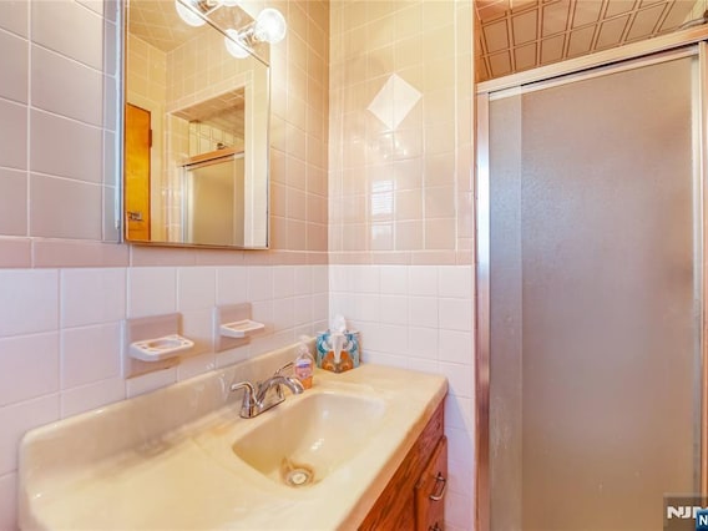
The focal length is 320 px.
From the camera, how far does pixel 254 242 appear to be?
3.18ft

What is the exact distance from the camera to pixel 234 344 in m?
0.88

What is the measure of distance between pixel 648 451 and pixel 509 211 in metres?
0.86

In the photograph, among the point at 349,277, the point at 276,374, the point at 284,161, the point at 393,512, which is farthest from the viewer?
the point at 349,277

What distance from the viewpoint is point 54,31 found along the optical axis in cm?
55

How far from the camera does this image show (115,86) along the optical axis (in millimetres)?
638

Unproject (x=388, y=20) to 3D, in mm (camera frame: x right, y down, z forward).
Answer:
(130, -951, 1255)

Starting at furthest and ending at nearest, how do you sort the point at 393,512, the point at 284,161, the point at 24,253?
the point at 284,161, the point at 393,512, the point at 24,253

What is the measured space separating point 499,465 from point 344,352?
68cm

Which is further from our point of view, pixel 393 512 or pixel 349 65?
pixel 349 65

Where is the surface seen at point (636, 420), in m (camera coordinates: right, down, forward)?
(0.88, 0.49, 1.04)

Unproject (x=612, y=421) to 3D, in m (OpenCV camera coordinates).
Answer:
(0.83, 0.50, 1.06)

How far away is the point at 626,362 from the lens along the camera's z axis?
1.04 m

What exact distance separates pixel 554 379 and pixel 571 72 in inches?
40.2

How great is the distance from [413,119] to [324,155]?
1.21ft

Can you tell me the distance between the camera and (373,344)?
1267 millimetres

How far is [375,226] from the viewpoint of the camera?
126 centimetres

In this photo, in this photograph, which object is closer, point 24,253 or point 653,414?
point 24,253

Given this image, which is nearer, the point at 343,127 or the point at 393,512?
the point at 393,512

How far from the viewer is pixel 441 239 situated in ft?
3.79

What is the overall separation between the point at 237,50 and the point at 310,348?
98cm

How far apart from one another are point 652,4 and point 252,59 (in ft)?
5.11

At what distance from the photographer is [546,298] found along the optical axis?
1119 millimetres
